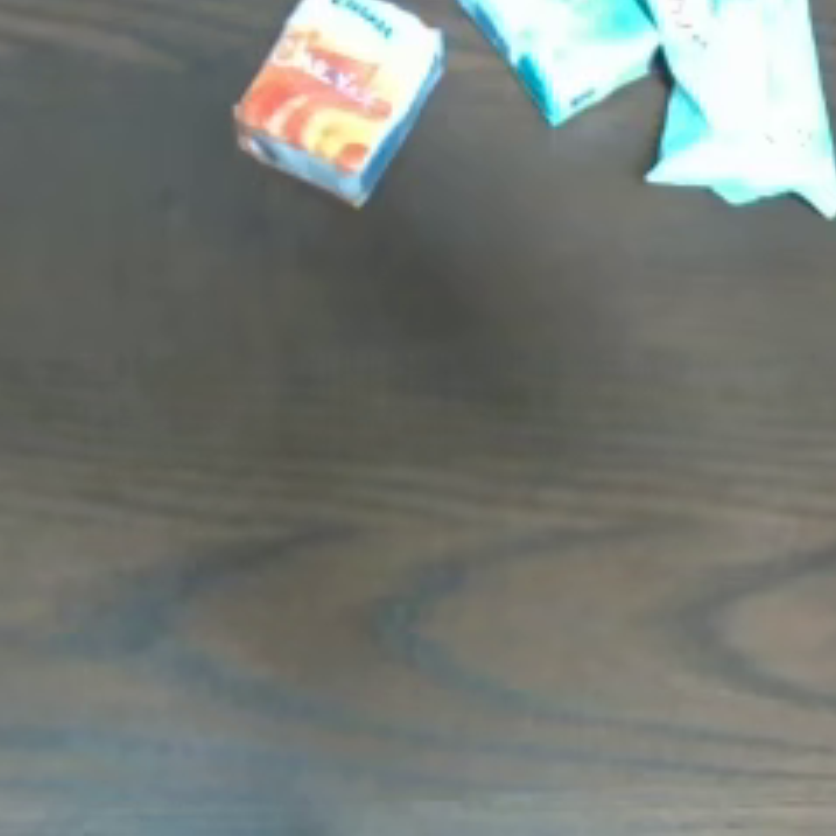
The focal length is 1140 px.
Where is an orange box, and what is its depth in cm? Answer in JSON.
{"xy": [358, 61], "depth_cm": 42.1}
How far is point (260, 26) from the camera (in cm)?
44.6
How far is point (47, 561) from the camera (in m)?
0.39
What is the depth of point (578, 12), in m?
0.44
